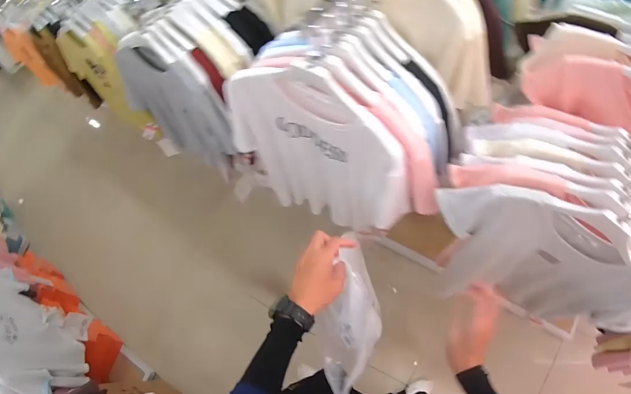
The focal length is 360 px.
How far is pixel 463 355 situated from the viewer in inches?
18.34

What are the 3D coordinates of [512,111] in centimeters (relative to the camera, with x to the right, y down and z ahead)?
(38.1, -18.7, 62.5)

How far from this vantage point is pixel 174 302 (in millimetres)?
1911

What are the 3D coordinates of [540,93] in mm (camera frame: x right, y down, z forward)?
(432, -228, 591)

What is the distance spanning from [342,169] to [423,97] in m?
0.267

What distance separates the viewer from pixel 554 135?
0.537 m

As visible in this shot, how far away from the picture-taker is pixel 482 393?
44.0 centimetres

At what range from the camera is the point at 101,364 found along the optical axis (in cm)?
122.6

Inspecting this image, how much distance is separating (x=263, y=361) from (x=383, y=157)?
40.6 cm

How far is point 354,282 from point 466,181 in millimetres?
284

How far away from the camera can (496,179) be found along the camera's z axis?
22.28 inches

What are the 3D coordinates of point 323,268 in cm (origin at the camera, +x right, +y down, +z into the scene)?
(1.1, 10.4, 51.4)

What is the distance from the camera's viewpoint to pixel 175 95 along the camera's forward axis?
89.5 centimetres

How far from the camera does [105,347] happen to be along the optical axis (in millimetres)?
1312

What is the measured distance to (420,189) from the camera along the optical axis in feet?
2.352
